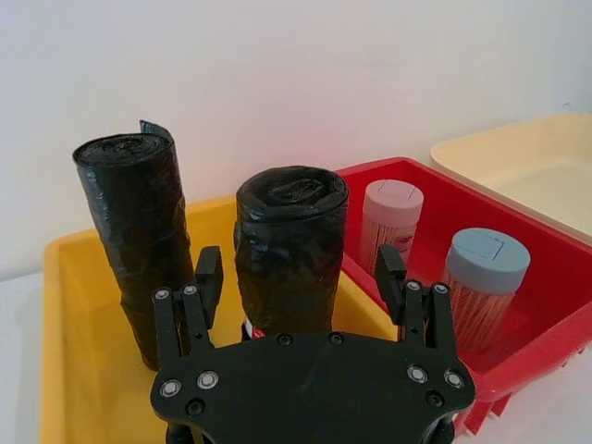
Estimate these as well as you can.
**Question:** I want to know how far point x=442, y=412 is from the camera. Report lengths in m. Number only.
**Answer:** 0.101

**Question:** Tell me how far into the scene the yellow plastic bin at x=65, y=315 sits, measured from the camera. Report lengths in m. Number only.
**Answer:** 0.260

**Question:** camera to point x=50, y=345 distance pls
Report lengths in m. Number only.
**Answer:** 0.227

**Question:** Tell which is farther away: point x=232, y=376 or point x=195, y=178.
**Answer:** point x=195, y=178

